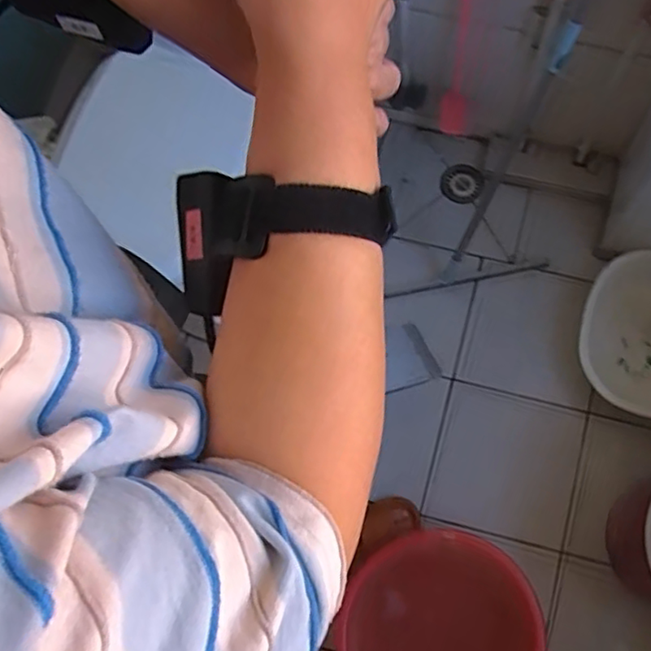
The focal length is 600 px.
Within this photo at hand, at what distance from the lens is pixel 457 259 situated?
1.34 metres

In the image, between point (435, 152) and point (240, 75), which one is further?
point (435, 152)

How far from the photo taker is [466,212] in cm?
145.6

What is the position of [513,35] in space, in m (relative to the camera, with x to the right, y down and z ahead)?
(0.369, -0.552, 1.184)

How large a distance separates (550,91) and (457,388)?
659mm

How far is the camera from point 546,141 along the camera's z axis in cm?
140.1

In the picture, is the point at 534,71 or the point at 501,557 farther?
the point at 534,71

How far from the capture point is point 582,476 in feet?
3.99

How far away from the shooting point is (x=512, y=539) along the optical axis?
3.928 feet

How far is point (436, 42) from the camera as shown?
4.099ft

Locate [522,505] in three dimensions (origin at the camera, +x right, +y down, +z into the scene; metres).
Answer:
(0.428, 0.388, 1.223)

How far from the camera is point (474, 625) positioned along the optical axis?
1031 mm

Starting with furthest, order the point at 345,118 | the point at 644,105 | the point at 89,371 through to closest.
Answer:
1. the point at 644,105
2. the point at 345,118
3. the point at 89,371

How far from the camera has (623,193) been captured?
4.244 ft

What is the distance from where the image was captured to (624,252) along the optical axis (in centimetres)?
128.5

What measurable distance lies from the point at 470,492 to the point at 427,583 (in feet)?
0.82

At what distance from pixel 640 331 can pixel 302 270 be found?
1.24 m

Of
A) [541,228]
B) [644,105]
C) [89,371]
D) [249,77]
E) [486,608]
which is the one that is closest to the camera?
[89,371]

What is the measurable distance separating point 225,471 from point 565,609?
117.5cm

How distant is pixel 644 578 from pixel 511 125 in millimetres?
1031

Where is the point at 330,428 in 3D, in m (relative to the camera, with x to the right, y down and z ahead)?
(0.003, 0.041, 0.234)

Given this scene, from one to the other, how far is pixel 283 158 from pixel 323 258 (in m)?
0.05

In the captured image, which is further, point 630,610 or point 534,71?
point 534,71
